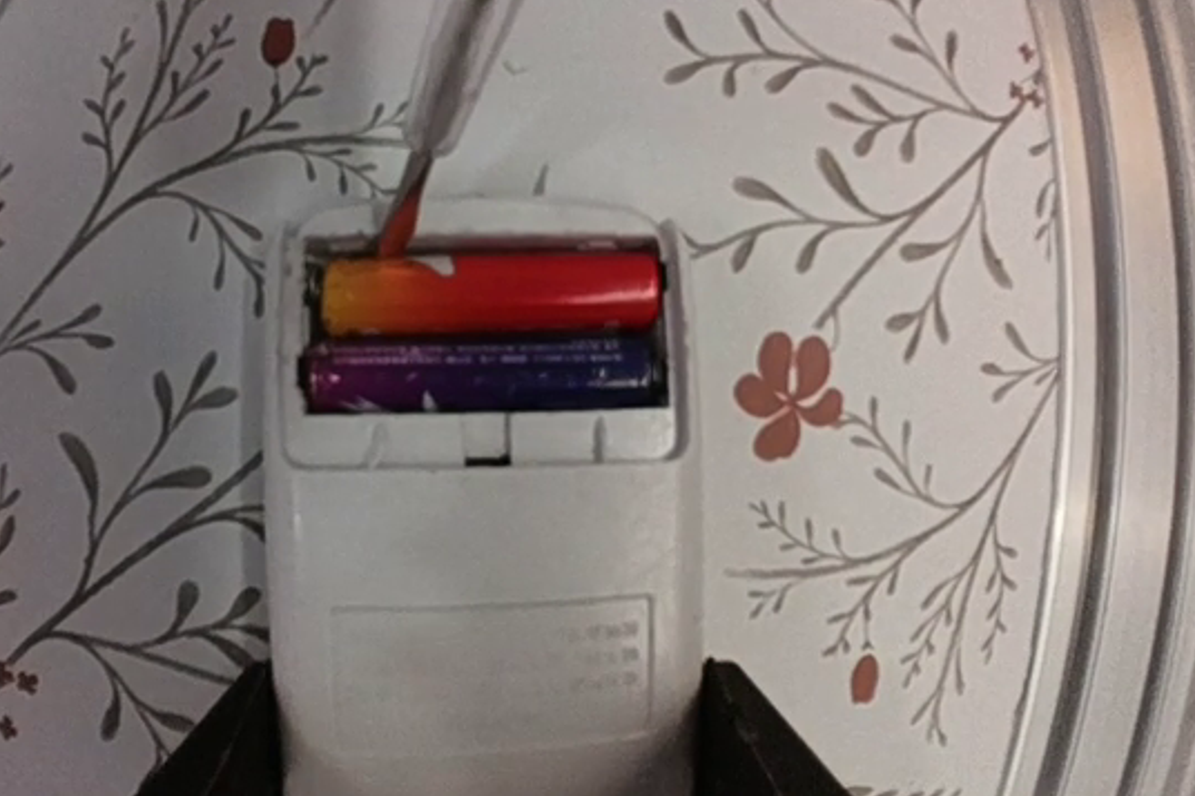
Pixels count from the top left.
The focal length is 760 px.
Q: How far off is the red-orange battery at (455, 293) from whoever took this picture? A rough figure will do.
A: 9 cm
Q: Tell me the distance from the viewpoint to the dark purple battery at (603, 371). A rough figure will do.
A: 9 cm
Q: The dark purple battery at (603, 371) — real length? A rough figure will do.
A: 4 cm
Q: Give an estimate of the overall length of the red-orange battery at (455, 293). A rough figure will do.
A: 4 cm
